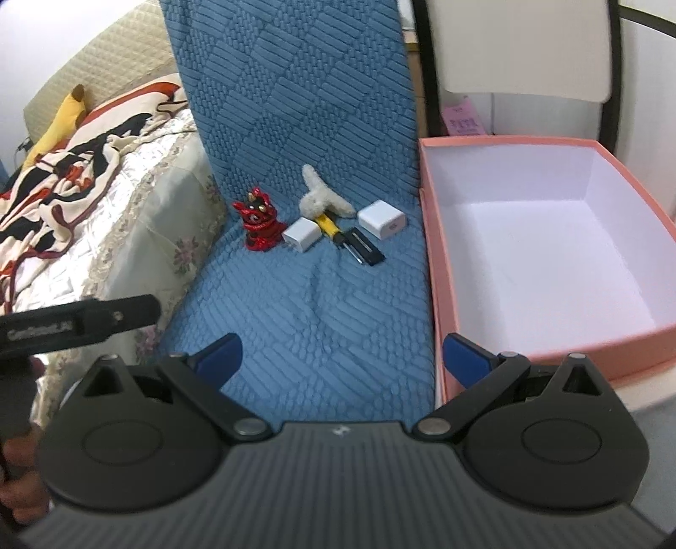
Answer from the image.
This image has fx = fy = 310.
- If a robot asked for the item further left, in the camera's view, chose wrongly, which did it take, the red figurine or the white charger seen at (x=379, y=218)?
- the white charger
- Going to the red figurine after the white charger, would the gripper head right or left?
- left
